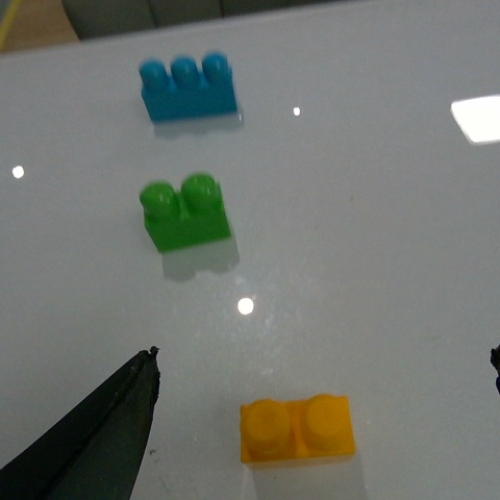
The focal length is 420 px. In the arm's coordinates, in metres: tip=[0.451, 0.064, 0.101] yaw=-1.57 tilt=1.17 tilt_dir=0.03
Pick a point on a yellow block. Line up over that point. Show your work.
Yellow block: pixel (298, 427)
Where the gripper would land: (304, 463)
Gap right in the picture ~ -0.003 m
Gap up in the picture ~ 0.015 m
Picture right, in the arm's axes = (cos(yaw), sin(yaw)) = (cos(-1.57), sin(-1.57)) = (0.001, -1.000)
Picture up, in the arm's axes = (-sin(yaw), cos(yaw)) = (1.000, 0.001)
Move = gap right * picture right + gap up * picture up = -0.003 * (0.001, -1.000) + 0.015 * (1.000, 0.001) = (0.015, 0.003) m
New position = tip + move = (0.451, 0.064) + (0.015, 0.003) = (0.466, 0.067) m
Distance to move = sqrt(0.015**2 + 0.003**2) = 0.015 m
Lined up before the move (within 0.02 m)? 0.015 < 0.02, so yes
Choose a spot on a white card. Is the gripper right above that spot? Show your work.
White card: pixel (488, 119)
Where the gripper would land: (304, 463)
Gap right in the picture ~ 0.197 m
Gap up in the picture ~ 0.324 m
Picture right, in the arm's axes = (cos(yaw), sin(yaw)) = (cos(-1.57), sin(-1.57)) = (0.001, -1.000)
Picture up, in the arm's axes = (-sin(yaw), cos(yaw)) = (1.000, 0.001)
Move = gap right * picture right + gap up * picture up = 0.197 * (0.001, -1.000) + 0.324 * (1.000, 0.001) = (0.324, -0.197) m
New position = tip + move = (0.451, 0.064) + (0.324, -0.197) = (0.775, -0.133) m
Distance to move = sqrt(0.324**2 + (-0.197)**2) = 0.379 m
Lined up (within 0.02 m)? 0.379 >= 0.02, so no
